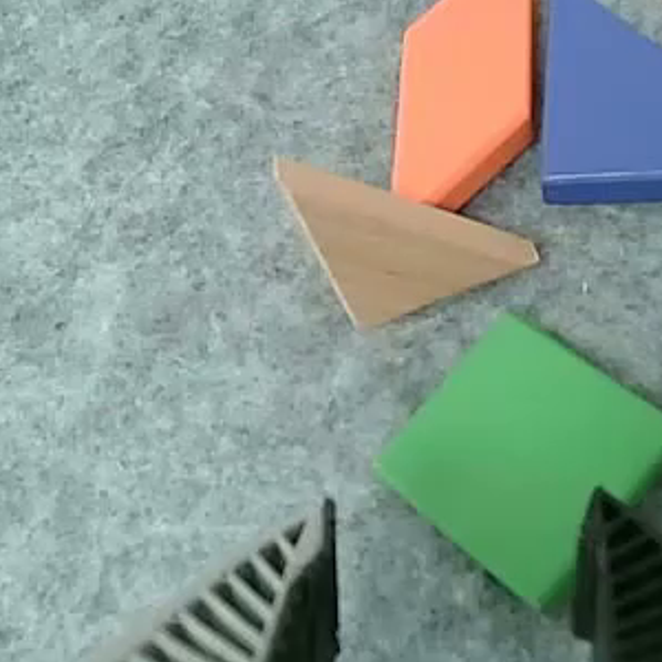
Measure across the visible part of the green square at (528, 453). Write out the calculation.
True span ≈ 3.1 cm
Opposite edges: (460, 547), (595, 364)
Span in pixels = √((595 - 460)² + (547 - 364)²) = 227 px
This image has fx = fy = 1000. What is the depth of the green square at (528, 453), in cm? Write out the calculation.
Distance from the camera = focal length × true span / span in pixels = 1000 × 3.1 / 227 = 13.7 cm
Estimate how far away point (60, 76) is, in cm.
19.5
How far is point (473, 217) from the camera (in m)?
0.158
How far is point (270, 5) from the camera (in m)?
0.189
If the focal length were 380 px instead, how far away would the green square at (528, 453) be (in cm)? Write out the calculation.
Distance from the camera = focal length × true span / span in pixels = 380 × 3.1 / 227 = 5.2 cm
